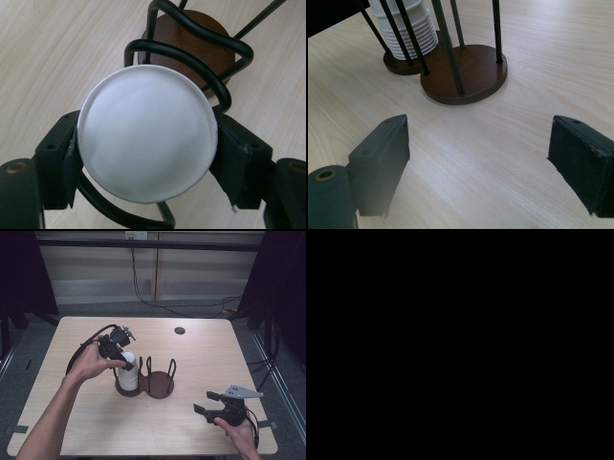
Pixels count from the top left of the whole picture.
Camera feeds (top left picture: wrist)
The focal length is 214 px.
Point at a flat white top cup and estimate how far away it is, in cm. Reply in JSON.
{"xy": [146, 134], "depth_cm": 8.3}
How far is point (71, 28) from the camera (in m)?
0.251
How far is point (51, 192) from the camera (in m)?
0.071
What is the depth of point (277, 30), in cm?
24.7
